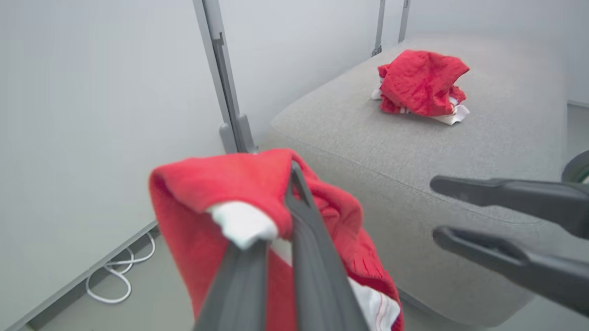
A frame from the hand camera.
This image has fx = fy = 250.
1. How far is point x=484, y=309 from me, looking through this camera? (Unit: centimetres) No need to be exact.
38 centimetres.
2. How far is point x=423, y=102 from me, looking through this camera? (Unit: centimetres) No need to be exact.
45 centimetres.
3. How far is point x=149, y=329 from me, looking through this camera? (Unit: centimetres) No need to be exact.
57 centimetres.
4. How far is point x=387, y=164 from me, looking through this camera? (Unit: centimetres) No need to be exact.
42 centimetres.
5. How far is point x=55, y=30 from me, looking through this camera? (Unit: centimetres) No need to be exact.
41 centimetres.
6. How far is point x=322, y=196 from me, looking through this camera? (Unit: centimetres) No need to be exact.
12 centimetres.
